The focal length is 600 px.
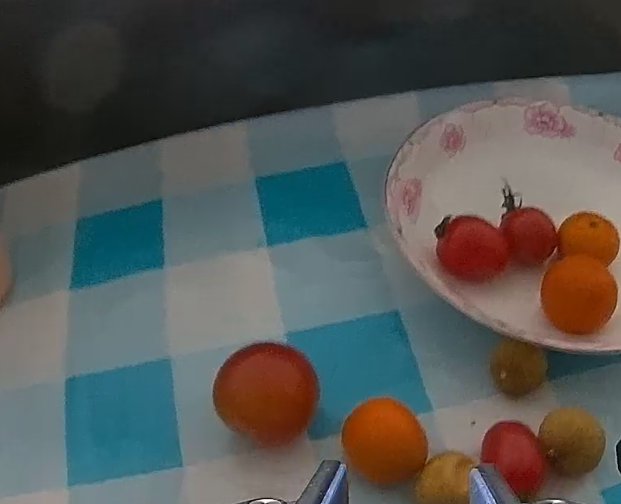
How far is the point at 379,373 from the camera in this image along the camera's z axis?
0.27 metres

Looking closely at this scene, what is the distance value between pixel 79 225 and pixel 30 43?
0.378 feet

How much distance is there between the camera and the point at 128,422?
0.854 ft

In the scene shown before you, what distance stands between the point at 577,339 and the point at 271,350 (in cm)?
13.9

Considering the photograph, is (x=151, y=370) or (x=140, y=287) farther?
(x=140, y=287)

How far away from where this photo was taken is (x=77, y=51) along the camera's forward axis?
325mm

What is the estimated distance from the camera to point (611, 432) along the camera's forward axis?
0.24 m

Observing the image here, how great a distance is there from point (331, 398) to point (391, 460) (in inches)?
1.96

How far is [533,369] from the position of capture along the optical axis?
244 millimetres

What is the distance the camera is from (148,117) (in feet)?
1.23

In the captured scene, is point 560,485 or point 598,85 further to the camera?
point 598,85

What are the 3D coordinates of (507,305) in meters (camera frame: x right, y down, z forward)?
(0.094, 0.025, 0.275)

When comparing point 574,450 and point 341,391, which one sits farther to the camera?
point 341,391

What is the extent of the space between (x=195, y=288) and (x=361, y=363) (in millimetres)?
97

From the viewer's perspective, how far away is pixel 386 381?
26.6 cm

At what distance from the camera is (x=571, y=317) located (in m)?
0.25

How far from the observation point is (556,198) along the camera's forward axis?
1.073ft

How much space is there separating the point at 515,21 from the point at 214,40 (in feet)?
0.64

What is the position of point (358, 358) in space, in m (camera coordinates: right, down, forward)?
(0.022, 0.049, 0.275)

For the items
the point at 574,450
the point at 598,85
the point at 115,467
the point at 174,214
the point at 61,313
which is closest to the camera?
the point at 574,450

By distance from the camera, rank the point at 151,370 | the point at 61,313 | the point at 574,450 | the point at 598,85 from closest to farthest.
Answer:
the point at 574,450 → the point at 151,370 → the point at 61,313 → the point at 598,85

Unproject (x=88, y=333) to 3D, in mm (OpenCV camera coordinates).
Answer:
(-117, 38, 296)

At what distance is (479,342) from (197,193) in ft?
0.62
